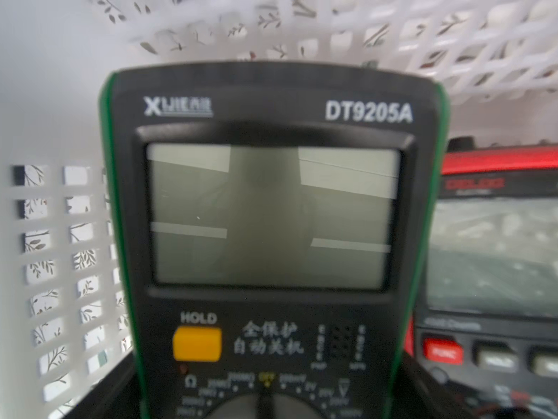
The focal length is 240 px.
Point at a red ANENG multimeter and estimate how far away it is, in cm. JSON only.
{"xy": [507, 330], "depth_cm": 8.1}
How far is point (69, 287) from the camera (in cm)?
8.7
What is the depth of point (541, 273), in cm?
7.7
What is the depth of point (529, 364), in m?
0.080
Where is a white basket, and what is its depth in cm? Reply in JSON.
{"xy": [18, 61], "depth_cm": 6.8}
